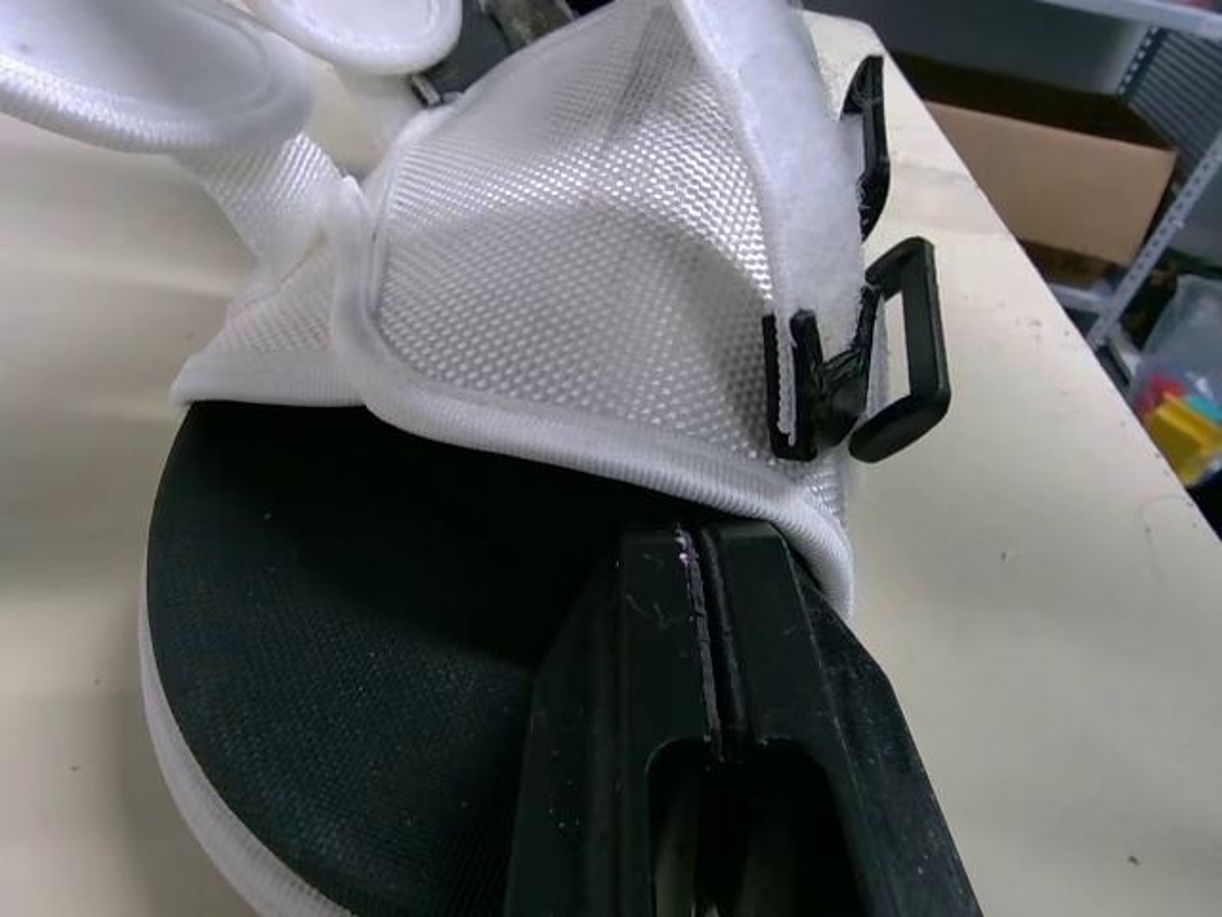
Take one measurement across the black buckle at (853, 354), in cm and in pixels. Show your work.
True size ≈ 2.0 cm
Endpoints: (767, 365), (943, 344)
Apparent size = √((943 - 767)² + (365 - 344)²) = 177 px
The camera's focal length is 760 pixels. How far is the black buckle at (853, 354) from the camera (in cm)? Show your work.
Depth = focal length · true size / apparent size = 760 · 2.0 / 177 = 8.6 cm
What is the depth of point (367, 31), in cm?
12.6
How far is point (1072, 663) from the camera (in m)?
0.132
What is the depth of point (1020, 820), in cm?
10.7
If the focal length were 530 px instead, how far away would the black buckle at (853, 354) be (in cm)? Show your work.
Depth = focal length · true size / apparent size = 530 · 2.0 / 177 = 6.0 cm
